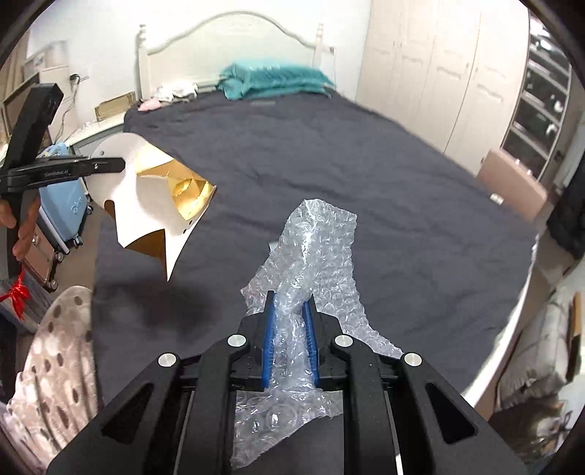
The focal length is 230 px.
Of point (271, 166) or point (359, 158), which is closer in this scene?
point (271, 166)

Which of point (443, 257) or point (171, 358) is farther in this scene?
point (443, 257)

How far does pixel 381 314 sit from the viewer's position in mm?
293

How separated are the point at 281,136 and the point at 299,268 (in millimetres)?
711

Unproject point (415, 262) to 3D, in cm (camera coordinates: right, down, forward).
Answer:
(23.8, 3.3, 37.1)

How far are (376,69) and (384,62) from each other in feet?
0.459

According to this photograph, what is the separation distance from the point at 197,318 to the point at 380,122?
1279 millimetres

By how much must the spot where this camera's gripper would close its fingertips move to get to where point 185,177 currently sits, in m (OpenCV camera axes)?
(-0.097, -0.100, 0.061)

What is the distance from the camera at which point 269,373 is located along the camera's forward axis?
69 mm

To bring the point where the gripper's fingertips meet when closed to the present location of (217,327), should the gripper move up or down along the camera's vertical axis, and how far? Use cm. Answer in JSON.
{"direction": "down", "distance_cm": 7.1}

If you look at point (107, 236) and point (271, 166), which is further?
point (271, 166)

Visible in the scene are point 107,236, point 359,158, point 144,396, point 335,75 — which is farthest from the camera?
point 335,75

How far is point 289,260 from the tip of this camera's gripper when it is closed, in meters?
0.031

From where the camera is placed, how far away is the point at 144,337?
0.241 meters

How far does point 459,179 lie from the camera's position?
27.71 inches

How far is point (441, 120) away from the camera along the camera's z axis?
128.6cm

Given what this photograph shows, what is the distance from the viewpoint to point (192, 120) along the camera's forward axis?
2.735ft

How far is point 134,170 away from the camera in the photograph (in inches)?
7.63

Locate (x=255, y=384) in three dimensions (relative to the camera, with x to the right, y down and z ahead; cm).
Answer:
(-1.1, 4.7, 6.4)

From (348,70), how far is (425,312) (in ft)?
7.731

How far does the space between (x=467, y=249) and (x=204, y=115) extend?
1.122 m

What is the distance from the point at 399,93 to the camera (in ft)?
4.974

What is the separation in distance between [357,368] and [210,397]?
46 mm

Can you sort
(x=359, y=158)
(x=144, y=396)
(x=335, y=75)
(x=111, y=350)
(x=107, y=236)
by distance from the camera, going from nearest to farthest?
(x=144, y=396) < (x=111, y=350) < (x=107, y=236) < (x=359, y=158) < (x=335, y=75)

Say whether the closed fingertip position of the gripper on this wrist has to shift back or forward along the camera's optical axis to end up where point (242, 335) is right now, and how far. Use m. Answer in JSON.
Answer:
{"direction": "back", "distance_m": 0.048}

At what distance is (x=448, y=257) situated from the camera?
15.31 inches

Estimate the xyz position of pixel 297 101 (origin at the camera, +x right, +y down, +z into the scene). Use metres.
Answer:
(0.059, -0.843, 1.134)
